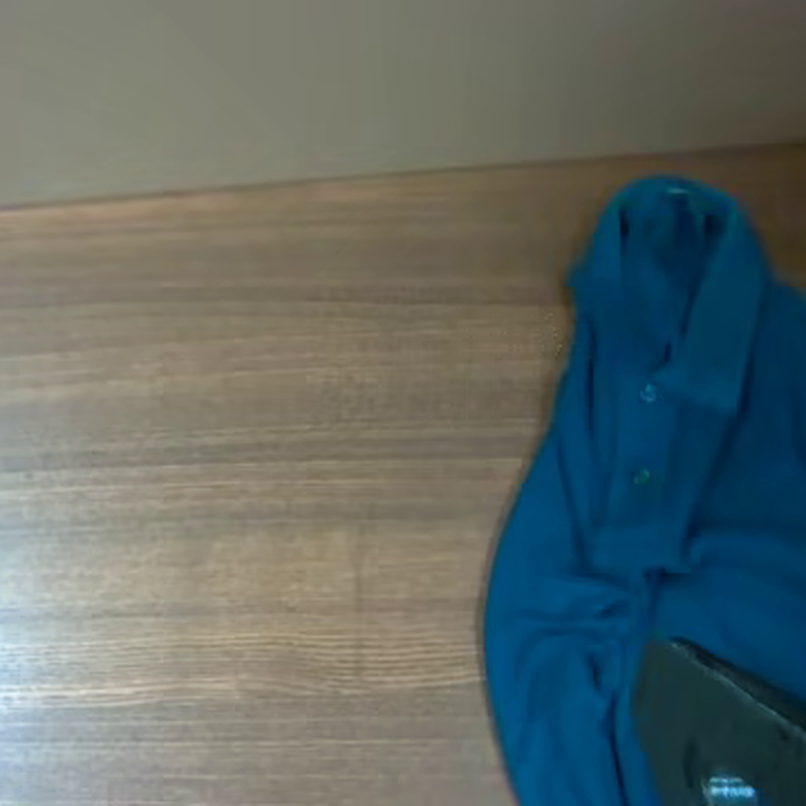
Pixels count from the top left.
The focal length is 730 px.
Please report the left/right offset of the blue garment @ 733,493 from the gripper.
Right by 26.9 cm.
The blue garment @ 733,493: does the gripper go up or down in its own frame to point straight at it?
Down.
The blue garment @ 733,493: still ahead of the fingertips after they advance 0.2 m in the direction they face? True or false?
True.
